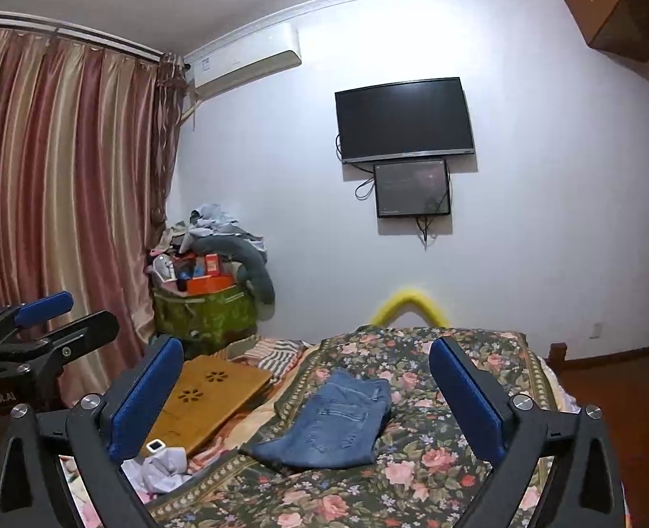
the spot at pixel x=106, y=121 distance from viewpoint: 1378 mm
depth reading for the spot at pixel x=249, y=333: 1862 mm
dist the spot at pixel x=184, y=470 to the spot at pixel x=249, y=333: 1373 mm
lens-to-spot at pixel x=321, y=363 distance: 914 mm
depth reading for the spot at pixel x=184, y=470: 500 mm
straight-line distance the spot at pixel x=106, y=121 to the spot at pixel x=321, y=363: 1931 mm
